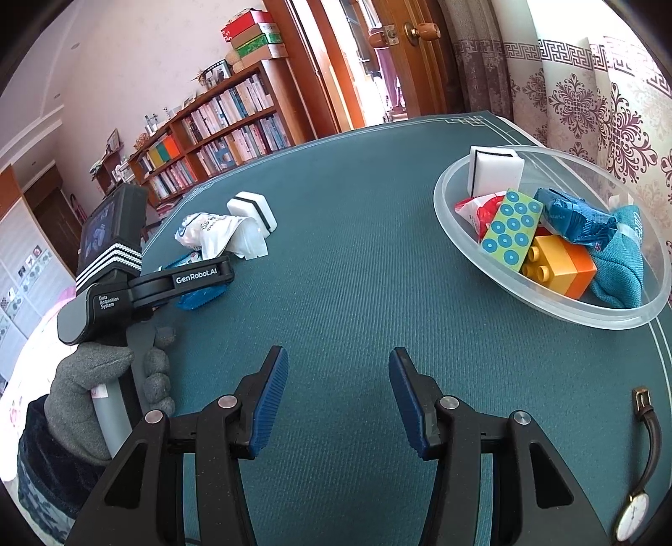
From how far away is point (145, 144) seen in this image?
137.0 cm

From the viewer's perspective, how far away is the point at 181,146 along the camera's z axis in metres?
1.325

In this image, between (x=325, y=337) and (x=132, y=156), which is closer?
(x=325, y=337)

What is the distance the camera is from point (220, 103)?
43.26 inches

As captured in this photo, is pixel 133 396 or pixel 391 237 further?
pixel 391 237

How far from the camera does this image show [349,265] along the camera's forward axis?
211mm

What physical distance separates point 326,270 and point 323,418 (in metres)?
0.121

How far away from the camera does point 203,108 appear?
44.94 inches

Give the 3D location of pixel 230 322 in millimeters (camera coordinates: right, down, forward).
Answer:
(-93, 33, 211)

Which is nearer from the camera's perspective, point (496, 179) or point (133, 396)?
point (133, 396)

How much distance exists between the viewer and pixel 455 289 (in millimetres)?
162

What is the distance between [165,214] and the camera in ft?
6.025

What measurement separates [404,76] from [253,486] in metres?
0.719

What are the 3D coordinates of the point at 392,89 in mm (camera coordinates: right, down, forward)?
(561, -1955, 2001)

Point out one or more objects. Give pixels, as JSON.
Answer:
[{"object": "clear bowl", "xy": [462, 235]}, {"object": "wristwatch", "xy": [633, 516]}]

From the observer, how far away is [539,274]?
0.117 m

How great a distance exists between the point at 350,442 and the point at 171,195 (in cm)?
224.5

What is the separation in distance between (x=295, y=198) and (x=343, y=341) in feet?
0.761
